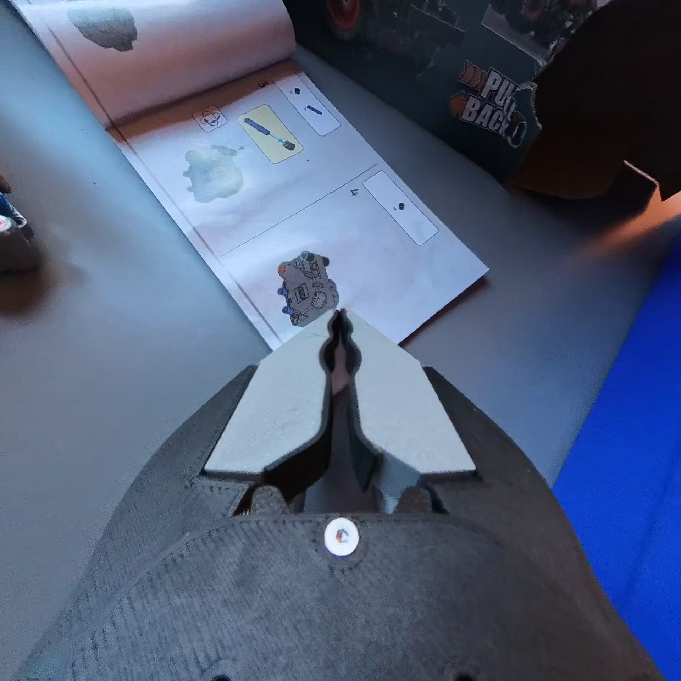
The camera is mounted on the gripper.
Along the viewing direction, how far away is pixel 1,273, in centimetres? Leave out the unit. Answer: 14.1
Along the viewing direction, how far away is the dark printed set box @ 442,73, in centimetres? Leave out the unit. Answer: 16.6
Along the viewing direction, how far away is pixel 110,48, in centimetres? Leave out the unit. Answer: 14.0
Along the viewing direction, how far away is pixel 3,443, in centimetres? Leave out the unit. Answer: 12.3
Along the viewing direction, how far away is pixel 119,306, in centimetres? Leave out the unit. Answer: 14.4
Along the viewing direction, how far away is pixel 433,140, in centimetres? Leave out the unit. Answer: 19.6
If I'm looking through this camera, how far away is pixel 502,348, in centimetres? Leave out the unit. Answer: 16.2
